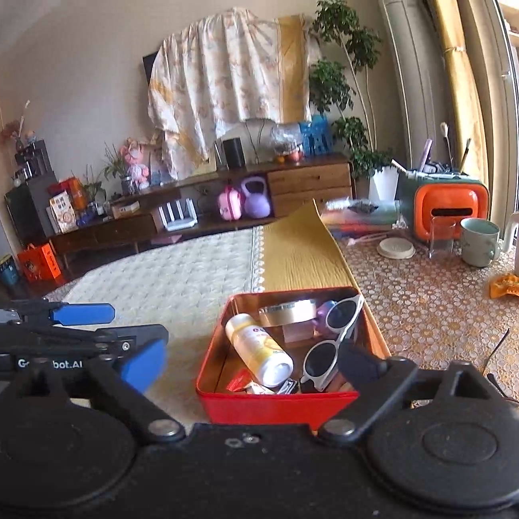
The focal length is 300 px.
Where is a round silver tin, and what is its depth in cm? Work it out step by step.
Pixel: (288, 311)
Edge pixels: (258, 319), (316, 308)
Apparent span = sqrt((316 - 258)^2 + (319 - 308)^2) = 59 px
True span ≈ 7.2 cm
Depth = focal length * true span / apparent span = 300 * 7.2 / 59 = 36.6 cm
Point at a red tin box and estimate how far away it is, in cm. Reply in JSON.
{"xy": [279, 403], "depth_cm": 25.0}
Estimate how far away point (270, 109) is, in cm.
166.4
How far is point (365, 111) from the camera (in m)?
1.543
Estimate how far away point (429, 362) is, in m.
0.310
